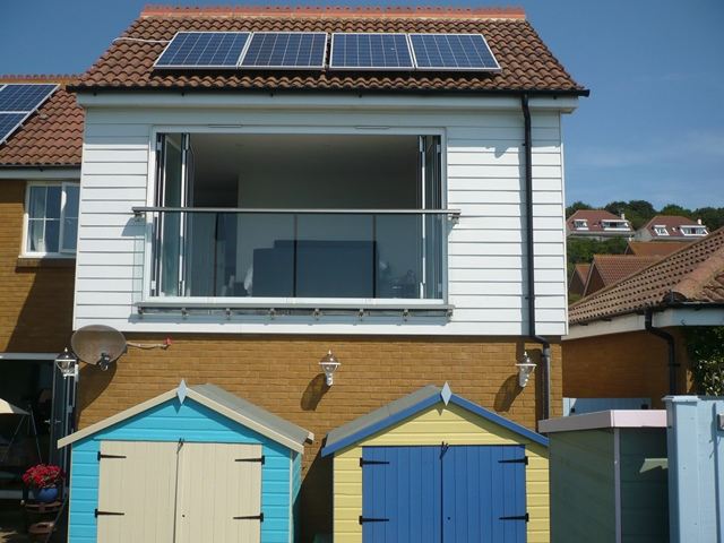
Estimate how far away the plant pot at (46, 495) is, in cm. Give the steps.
Edges: (31, 497), (58, 493)
Physical span ≈ 34.6 cm
Apparent span = √((58 - 31)² + (497 - 493)²) = 27 px
Focal length ≈ 800 px
Distance from the camera = focal length × physical span / apparent span = 800 × 34.6 / 27 = 1025.2 cm
